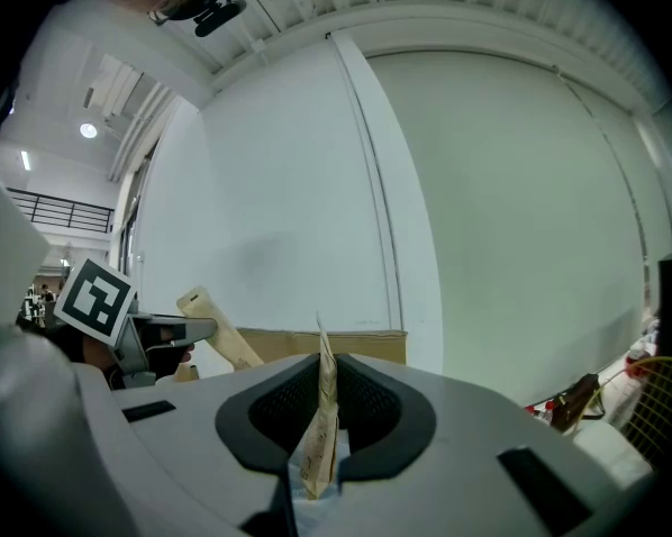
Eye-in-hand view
Compare the depth of the spot at pixel (401, 226) and the spot at pixel (243, 296); which is closer to the camera?
spot at pixel (401, 226)
Estimate the camera's range to the spot at pixel (305, 254). In inches, please. Just the number.
19.7
How do the spot at pixel (184, 348) and the spot at pixel (465, 231) compare, which is closer to the camera?
spot at pixel (184, 348)
Need depth of the spot at pixel (262, 292) from the camera. In inches, please. Just the number.
21.2
The spot at pixel (342, 346) — depth? In inches, please. Just the number.
16.0
What's the distance between the spot at pixel (401, 226) and the spot at pixel (184, 348)? In inches, please. Just the number.
18.8
